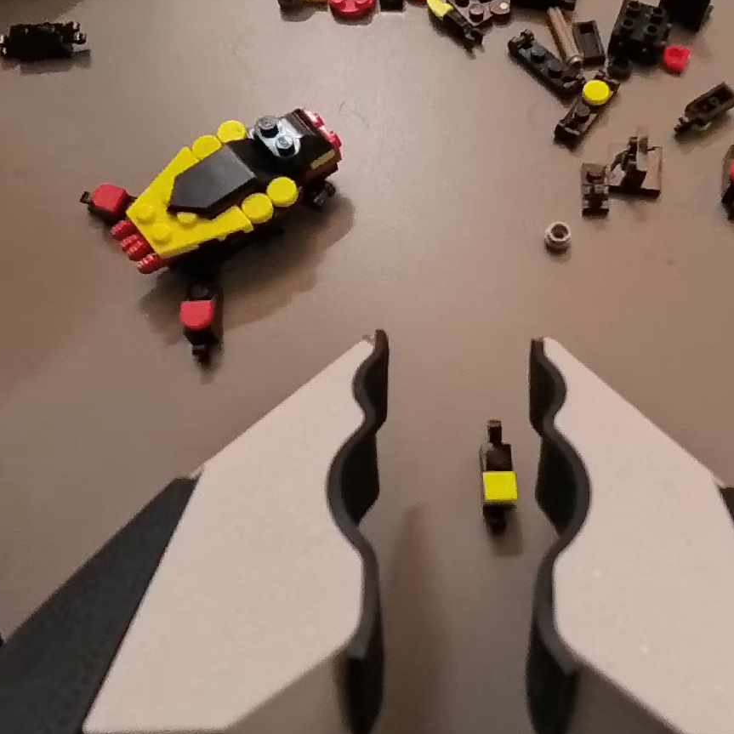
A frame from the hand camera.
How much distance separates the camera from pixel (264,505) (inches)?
approximately 3.6 in
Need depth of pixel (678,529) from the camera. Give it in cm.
approximately 8.0 cm
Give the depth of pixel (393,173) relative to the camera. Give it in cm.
approximately 21.5 cm
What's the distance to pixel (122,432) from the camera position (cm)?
approximately 19.2 cm
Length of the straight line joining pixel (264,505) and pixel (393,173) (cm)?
approximately 14.8 cm
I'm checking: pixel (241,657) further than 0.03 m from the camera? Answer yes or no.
yes
